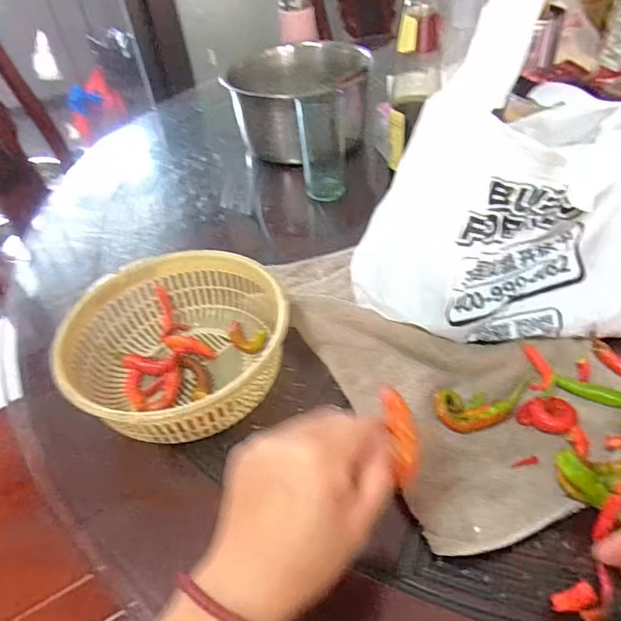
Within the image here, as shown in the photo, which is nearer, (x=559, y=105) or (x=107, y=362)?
(x=559, y=105)

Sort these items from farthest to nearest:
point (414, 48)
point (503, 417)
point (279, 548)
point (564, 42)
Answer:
point (564, 42)
point (414, 48)
point (503, 417)
point (279, 548)

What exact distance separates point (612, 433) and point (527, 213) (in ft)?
0.592

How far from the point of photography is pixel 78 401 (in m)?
0.360

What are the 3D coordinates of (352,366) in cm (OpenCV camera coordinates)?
(3.7, 4.9, 43.1)

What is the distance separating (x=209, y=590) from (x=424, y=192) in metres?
0.329

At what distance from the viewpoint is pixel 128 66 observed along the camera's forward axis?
2.155m

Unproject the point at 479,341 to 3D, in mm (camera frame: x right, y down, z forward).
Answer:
(149, 27, 432)

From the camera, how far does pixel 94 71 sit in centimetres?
214.3

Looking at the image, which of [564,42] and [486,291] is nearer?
[486,291]

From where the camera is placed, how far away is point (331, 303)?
469 millimetres

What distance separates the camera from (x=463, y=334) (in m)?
0.420

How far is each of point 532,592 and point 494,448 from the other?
9.5cm

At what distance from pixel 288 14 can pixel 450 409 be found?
87.9cm

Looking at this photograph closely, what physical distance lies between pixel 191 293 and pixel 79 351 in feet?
0.403

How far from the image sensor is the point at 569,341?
436mm

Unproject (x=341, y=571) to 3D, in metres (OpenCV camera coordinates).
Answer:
(0.015, 0.124, 0.233)

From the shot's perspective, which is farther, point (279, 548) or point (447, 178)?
point (447, 178)

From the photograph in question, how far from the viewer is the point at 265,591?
0.220m

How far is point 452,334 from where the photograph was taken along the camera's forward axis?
1.382 feet

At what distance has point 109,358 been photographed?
0.476 m

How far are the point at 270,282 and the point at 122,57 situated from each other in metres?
2.155

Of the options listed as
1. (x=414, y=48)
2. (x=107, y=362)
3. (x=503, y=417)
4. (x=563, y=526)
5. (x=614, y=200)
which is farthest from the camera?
(x=414, y=48)
